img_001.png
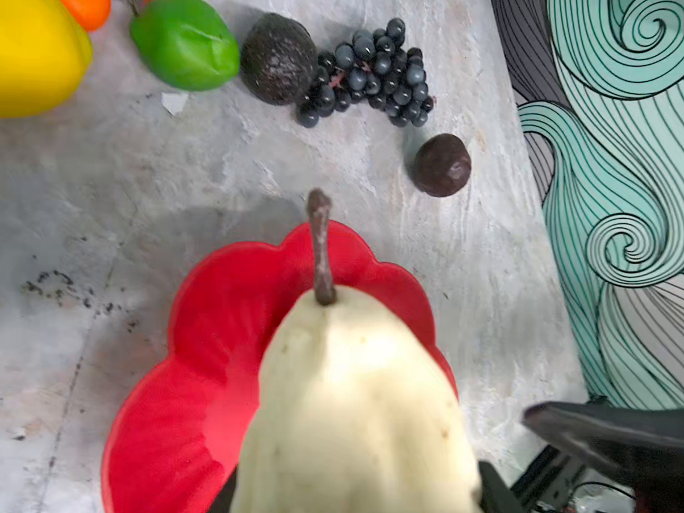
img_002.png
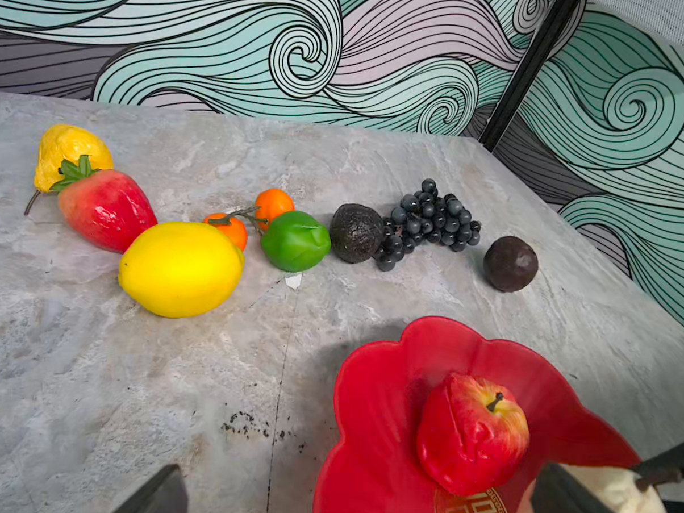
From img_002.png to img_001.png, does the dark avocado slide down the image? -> no
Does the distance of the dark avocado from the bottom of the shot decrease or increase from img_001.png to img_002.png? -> decrease
